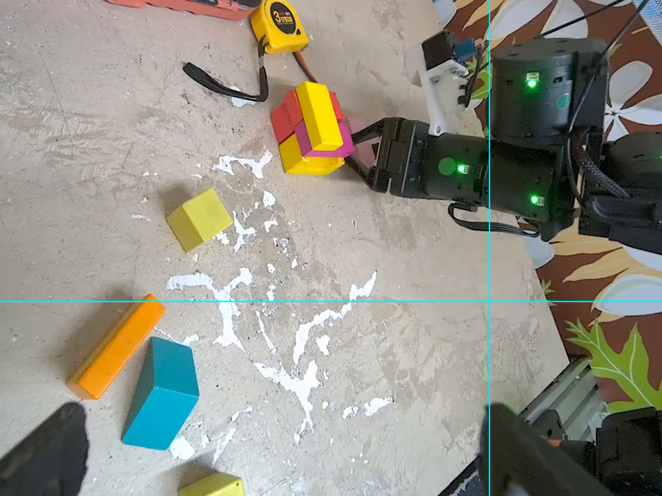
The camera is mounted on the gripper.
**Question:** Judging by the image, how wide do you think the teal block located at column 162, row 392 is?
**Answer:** About 3.6 centimeters

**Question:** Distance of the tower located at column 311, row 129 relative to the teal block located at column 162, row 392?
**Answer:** About 22.5 centimeters

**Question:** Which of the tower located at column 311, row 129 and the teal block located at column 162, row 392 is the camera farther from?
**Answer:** The tower

